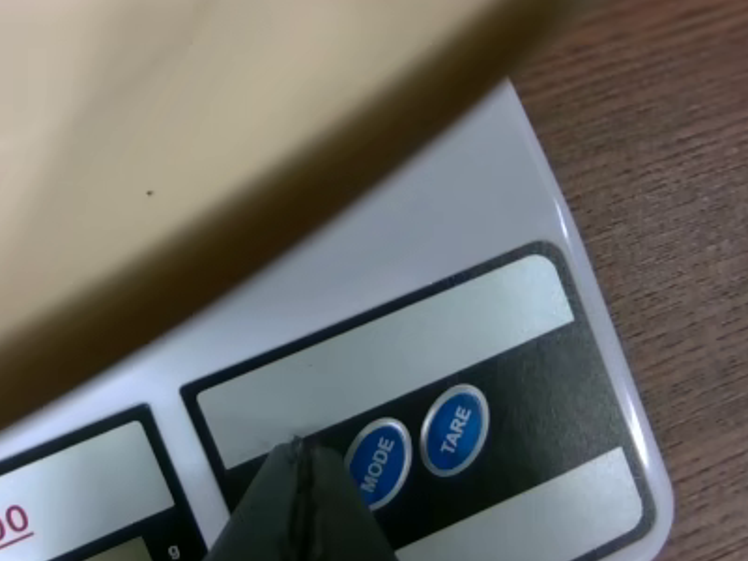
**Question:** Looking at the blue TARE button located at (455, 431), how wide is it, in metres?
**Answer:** Best guess: 0.011 m.

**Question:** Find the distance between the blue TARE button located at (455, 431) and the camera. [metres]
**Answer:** I'd estimate 0.101 m.

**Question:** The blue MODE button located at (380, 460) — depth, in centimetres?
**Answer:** Its depth is about 10.0 cm.

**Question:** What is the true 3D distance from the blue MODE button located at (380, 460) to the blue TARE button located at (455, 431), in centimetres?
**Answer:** Estimated: 1.4 cm.

